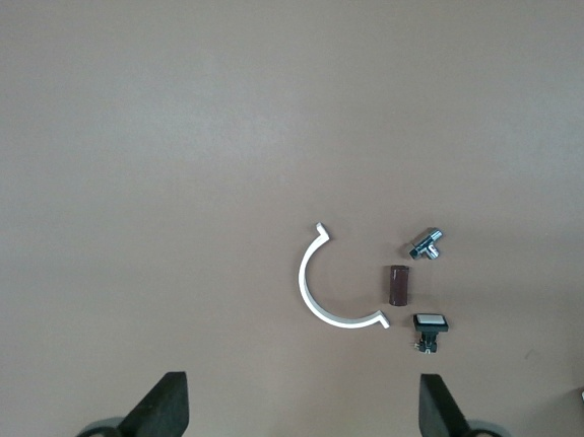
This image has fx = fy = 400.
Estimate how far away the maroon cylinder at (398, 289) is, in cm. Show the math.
Physical size ≈ 6.3 cm
Edge pixels: (398, 305), (400, 266)
Apparent size = √((400 − 398)² + (305 − 266)²) = 39 px
Distance from the camera = focal length × physical size / apparent size = 400 × 6.3 / 39 = 64.6 cm
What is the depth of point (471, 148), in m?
0.595
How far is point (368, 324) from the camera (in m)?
0.632
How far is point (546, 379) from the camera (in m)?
0.660
